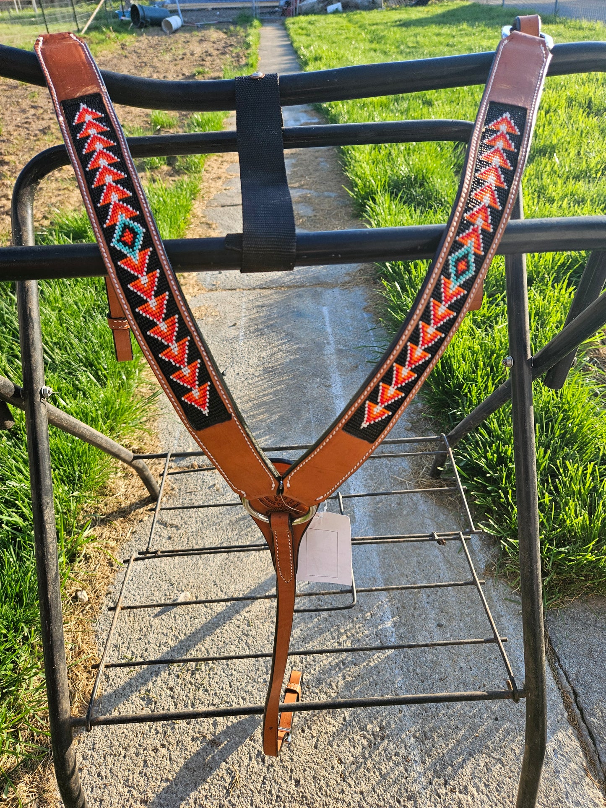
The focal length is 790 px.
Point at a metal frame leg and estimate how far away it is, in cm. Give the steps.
Position in the image: (46, 528)
Endpoints: (32, 188), (66, 804)
Apparent size = sqrt((66 - 32)**2 + (804 - 188)**2) = 617 px
Real size ~ 64.9 cm
Distance = focal length * real size / apparent size = 790 * 64.9 / 617 = 83.1 cm
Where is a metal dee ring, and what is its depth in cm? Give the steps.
Position in the image: (266, 518)
Endpoints: (244, 509), (313, 516)
Apparent size = sqrt((313 - 244)**2 + (516 - 509)**2) = 69 px
Real size ~ 6.9 cm
Distance = focal length * real size / apparent size = 790 * 6.9 / 69 = 79.0 cm
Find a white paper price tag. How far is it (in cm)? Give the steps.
Position in the image: (326, 550)
Endpoints: (321, 582), (333, 513)
Apparent size = sqrt((333 - 321)**2 + (582 - 513)**2) = 70 px
Real size ~ 7.8 cm
Distance = focal length * real size / apparent size = 790 * 7.8 / 70 = 88.0 cm
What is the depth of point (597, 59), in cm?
73.8
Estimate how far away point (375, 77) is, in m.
0.76
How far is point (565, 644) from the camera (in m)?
1.10
